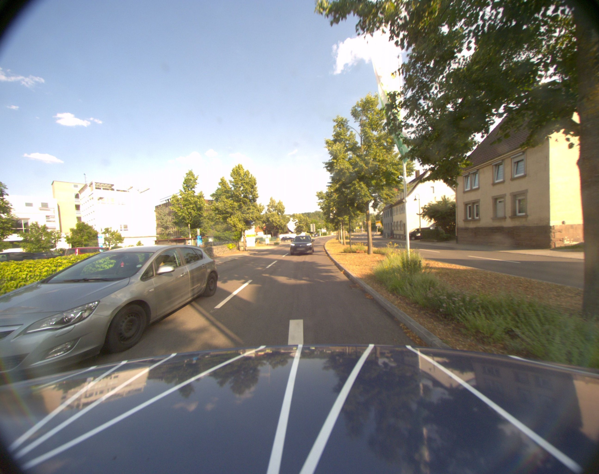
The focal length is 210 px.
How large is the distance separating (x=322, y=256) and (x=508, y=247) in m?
14.4

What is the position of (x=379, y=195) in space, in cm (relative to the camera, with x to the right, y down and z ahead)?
(521, -287, 1389)

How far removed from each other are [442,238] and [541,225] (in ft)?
42.4

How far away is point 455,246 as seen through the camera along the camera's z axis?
67.6 ft

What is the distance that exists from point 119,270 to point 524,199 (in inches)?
896

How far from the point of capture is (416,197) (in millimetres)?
36107

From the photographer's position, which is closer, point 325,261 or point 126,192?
point 325,261

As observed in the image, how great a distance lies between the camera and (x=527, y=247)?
14763 mm

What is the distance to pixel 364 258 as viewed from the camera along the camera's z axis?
12.9 meters

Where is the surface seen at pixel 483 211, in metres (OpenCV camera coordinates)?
(16.27, -2.48, 18.75)

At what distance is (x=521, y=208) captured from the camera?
1577cm

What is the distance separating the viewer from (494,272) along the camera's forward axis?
27.1 ft

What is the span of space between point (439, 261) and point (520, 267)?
3121mm

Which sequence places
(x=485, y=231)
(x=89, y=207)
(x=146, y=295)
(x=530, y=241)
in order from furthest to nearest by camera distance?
1. (x=89, y=207)
2. (x=485, y=231)
3. (x=530, y=241)
4. (x=146, y=295)

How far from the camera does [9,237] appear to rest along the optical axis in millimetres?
10686

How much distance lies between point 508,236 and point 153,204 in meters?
76.4

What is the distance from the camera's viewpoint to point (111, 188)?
5944 cm

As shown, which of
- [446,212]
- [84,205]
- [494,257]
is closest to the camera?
[494,257]

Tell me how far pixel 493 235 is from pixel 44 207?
99.9 meters

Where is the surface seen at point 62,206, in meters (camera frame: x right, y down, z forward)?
(-68.27, -9.52, 60.28)

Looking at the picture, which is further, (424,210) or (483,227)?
(424,210)

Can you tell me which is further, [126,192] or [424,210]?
[126,192]

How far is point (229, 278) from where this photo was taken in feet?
29.2
